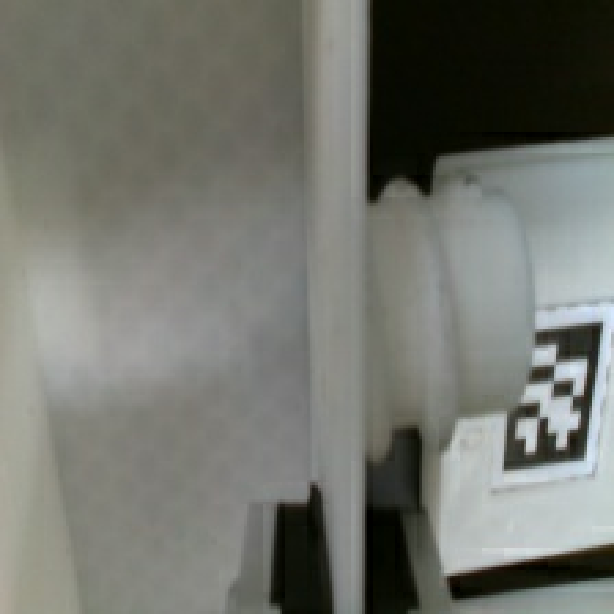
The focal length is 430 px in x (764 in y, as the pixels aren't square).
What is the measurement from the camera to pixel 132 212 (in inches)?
3.49

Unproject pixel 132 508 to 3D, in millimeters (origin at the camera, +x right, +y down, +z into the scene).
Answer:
(-42, 27, 102)

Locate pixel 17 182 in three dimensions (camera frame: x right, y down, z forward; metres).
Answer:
(-0.056, -0.013, 0.083)

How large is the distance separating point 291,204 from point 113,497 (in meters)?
0.056

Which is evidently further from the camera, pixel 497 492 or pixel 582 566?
pixel 582 566

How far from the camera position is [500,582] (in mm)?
120

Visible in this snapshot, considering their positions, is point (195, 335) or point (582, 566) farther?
point (582, 566)

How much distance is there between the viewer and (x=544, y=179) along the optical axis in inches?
3.42

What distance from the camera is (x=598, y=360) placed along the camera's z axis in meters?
0.096

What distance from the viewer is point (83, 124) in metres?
0.084

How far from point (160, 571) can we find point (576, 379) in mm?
101

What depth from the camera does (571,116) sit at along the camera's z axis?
9.4 centimetres

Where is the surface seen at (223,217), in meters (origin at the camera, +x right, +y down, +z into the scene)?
(-0.018, -0.010, 0.091)

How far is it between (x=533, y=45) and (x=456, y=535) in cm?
6.3

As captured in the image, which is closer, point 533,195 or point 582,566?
point 533,195

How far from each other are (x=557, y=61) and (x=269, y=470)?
8.1cm

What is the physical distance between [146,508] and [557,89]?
10.6cm

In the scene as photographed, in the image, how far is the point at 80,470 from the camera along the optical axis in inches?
3.83

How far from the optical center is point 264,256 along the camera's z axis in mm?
94

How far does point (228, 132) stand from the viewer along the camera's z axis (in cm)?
8.7
